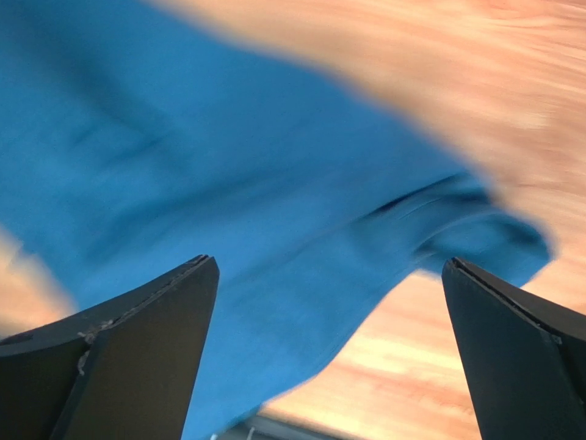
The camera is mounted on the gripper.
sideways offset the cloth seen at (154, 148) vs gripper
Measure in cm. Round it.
14 cm left
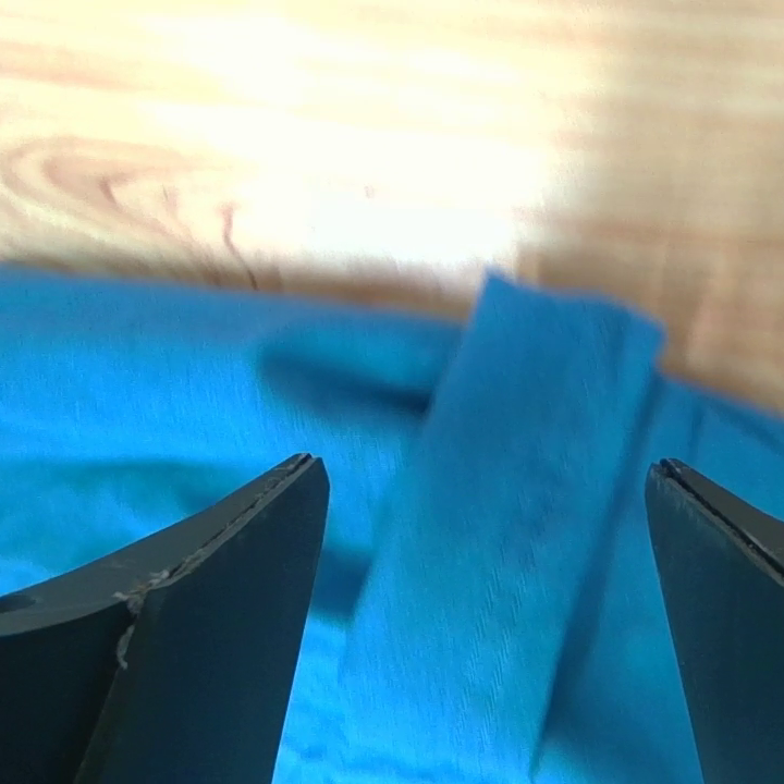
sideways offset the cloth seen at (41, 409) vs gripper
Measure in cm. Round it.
12 cm left
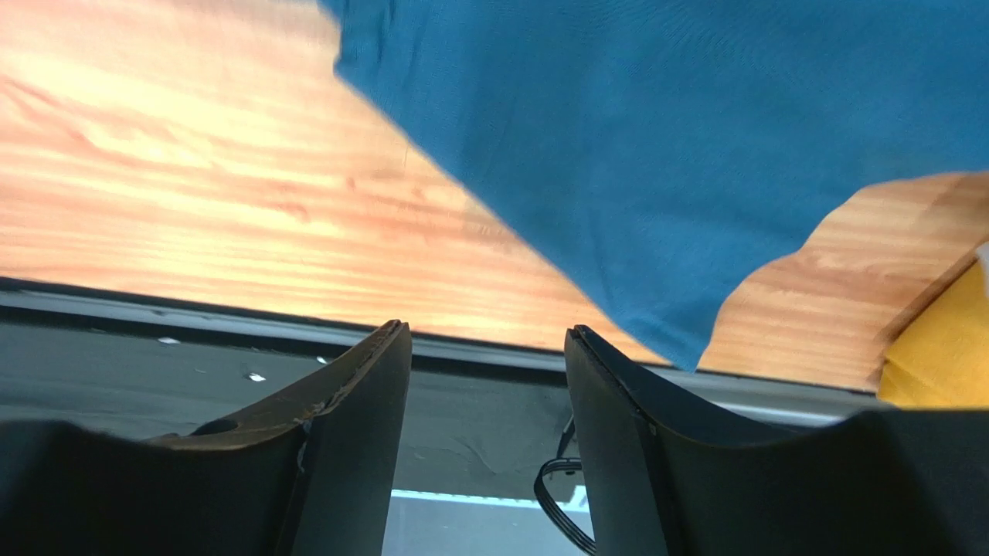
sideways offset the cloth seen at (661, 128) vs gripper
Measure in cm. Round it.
6 cm right
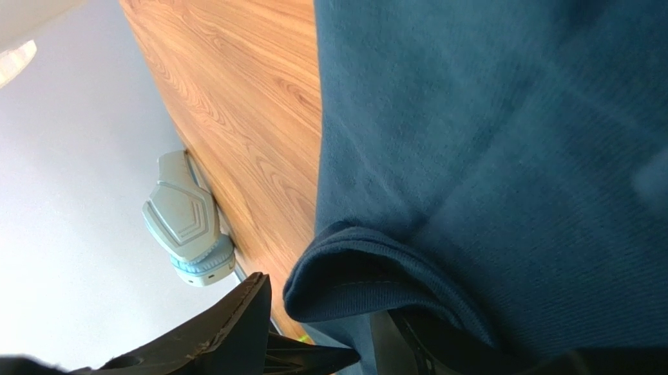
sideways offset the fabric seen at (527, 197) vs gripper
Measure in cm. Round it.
4 cm right
